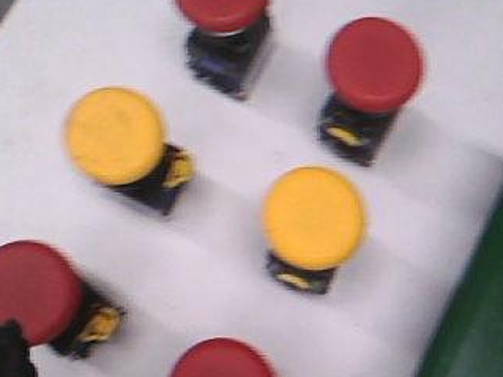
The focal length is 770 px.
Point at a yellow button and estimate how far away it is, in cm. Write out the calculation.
Location: (312, 216)
Opposite edges: (264, 219), (365, 219)
Apparent span = 365 − 264 = 101 px
Real span ≈ 3.6 cm
Distance from the camera = focal length × real span ÷ apparent span = 770 × 3.6 ÷ 101 = 27.4 cm
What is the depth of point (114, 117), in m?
0.29
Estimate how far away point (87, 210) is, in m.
0.35
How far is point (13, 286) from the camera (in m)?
0.27
